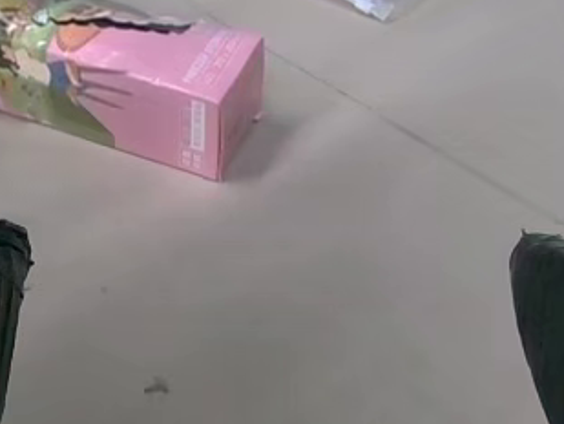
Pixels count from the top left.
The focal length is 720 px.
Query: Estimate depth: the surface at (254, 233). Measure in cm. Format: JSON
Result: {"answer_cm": 31.4}
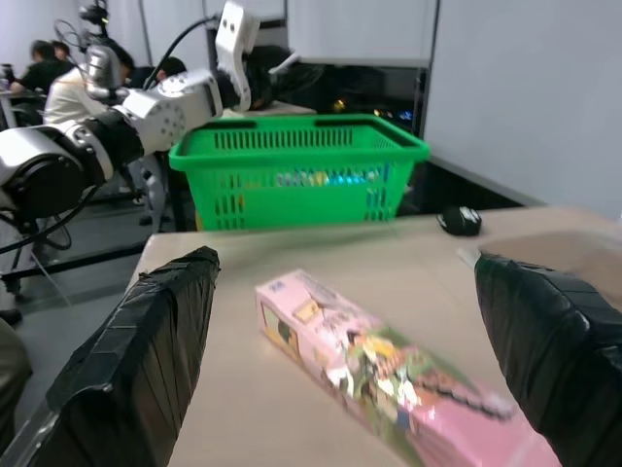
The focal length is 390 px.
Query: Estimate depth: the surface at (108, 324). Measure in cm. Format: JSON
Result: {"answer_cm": 6.4}
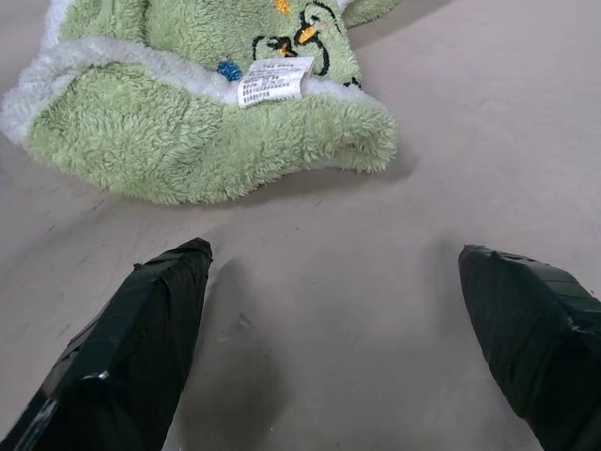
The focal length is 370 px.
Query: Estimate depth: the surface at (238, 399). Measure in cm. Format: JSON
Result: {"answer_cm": 9.0}
